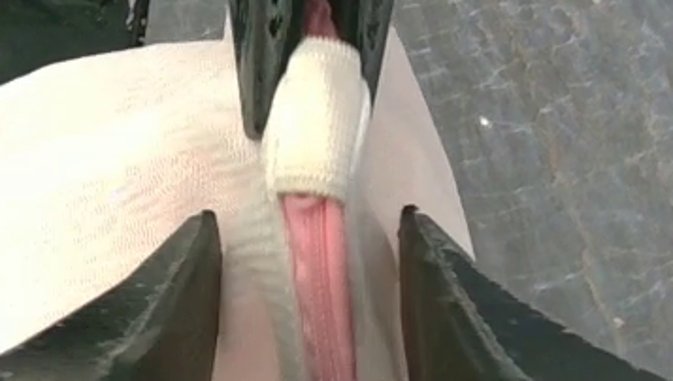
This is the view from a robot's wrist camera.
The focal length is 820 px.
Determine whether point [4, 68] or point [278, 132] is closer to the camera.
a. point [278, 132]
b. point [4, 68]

a

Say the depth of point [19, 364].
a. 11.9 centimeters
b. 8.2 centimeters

b

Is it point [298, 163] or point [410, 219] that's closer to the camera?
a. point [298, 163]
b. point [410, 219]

a

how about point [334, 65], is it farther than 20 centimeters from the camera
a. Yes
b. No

b

